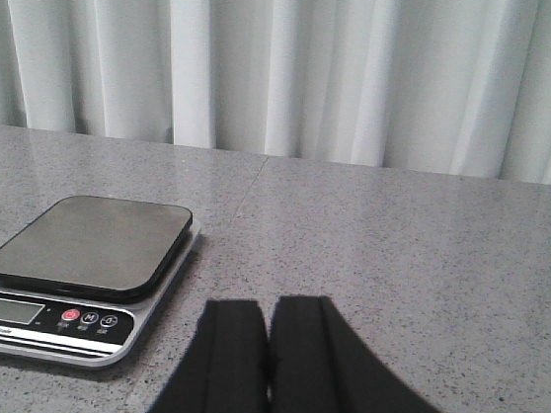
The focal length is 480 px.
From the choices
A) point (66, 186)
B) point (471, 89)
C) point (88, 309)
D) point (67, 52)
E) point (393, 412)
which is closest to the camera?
point (393, 412)

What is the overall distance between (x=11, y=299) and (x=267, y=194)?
321 mm

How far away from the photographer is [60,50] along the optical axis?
752mm

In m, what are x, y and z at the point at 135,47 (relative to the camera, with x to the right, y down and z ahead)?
(-0.211, -0.240, 0.729)

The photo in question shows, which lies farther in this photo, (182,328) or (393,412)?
(182,328)

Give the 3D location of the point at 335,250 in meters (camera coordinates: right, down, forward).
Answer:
(0.060, 0.044, 0.494)

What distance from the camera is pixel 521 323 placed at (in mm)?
412

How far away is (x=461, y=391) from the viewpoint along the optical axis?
341 mm

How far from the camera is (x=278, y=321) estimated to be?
0.333 ft

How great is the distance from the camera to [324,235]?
1.713 ft

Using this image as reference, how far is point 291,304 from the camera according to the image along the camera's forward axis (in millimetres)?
108

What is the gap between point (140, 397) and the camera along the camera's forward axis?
315mm

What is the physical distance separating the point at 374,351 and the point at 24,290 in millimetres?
269

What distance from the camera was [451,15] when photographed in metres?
0.65

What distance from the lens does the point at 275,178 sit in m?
0.65

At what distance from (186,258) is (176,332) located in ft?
0.34

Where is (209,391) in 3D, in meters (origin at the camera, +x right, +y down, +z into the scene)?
(-0.010, 0.029, 0.078)

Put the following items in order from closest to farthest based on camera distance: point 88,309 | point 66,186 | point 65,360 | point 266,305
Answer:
point 65,360 → point 88,309 → point 266,305 → point 66,186

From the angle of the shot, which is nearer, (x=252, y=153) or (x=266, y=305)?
(x=266, y=305)

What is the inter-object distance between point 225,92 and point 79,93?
10.01 inches

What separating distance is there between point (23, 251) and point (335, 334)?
1.204ft

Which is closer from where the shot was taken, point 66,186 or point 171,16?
point 66,186

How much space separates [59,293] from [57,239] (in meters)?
0.06
